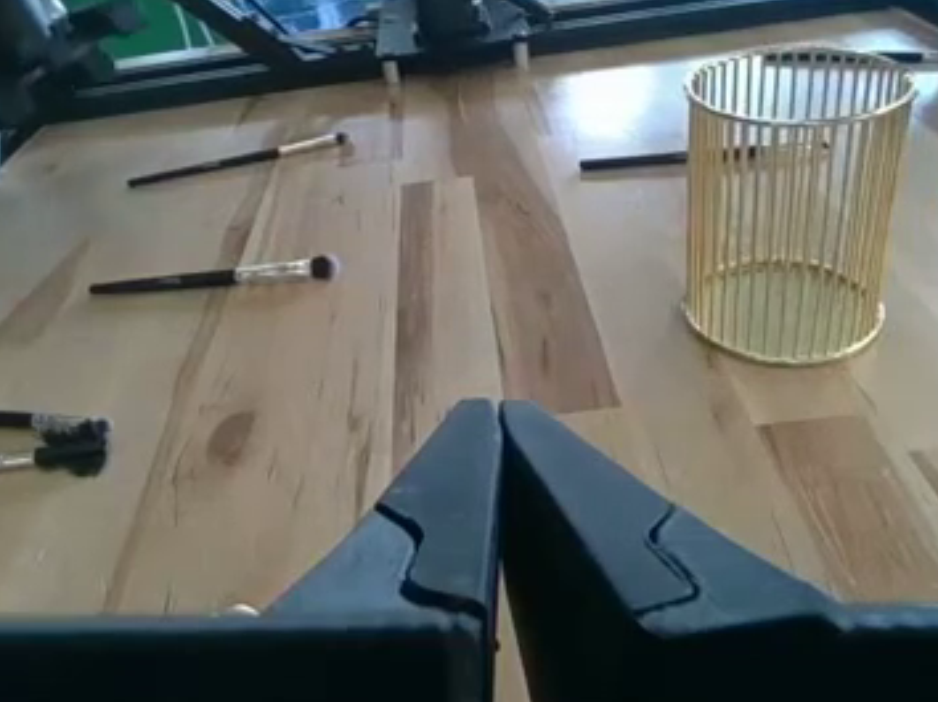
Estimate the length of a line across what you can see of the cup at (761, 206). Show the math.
Physical span ≈ 7.3 cm
Edge pixels: (687, 206), (894, 206)
Span in the image = 894 − 687 = 207 px
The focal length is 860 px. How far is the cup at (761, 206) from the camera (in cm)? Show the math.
Depth = focal length × physical span ÷ span in the image = 860 × 7.3 ÷ 207 = 30.3 cm
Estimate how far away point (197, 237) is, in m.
0.499
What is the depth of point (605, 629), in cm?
6.4
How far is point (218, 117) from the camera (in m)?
0.683
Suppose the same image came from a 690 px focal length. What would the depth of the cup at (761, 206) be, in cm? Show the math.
Depth = focal length × physical span ÷ span in the image = 690 × 7.3 ÷ 207 = 24.3 cm
